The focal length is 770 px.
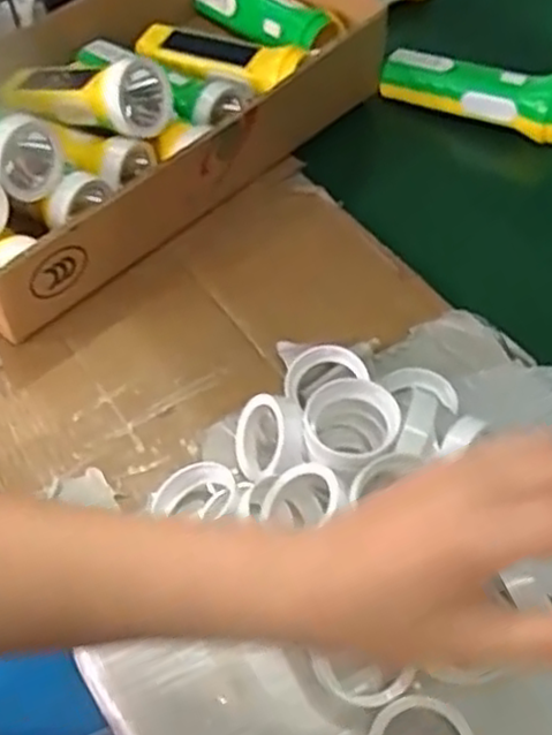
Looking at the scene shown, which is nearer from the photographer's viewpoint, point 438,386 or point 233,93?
point 438,386

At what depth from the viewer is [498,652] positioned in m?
0.267

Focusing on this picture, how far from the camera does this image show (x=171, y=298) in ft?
1.889

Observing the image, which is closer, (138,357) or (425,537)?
(425,537)

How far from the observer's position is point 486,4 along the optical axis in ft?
3.164

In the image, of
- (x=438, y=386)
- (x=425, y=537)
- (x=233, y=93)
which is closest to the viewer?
(x=425, y=537)

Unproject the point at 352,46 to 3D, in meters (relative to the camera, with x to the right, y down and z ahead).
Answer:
(0.060, -0.253, 0.666)

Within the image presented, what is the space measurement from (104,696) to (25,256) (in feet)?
0.917

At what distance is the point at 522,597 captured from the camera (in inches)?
10.50

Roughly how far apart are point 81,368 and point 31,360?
3.9 cm

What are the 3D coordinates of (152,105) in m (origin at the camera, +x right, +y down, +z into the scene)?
(-0.092, -0.189, 0.599)

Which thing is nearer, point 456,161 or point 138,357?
point 138,357

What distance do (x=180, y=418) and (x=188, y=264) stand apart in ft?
0.448

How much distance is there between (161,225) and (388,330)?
187 mm

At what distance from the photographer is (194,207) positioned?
24.20 inches

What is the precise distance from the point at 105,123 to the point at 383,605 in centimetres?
45.6

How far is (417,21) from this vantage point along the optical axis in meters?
0.989

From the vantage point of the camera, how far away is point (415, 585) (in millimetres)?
269

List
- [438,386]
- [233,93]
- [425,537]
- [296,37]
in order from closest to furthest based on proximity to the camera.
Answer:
[425,537]
[438,386]
[233,93]
[296,37]

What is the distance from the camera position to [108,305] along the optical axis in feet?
1.904

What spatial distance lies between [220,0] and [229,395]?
43.6 cm

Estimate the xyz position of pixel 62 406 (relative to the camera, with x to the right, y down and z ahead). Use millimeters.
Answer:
(-145, 29, 520)

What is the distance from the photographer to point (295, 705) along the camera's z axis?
0.382m
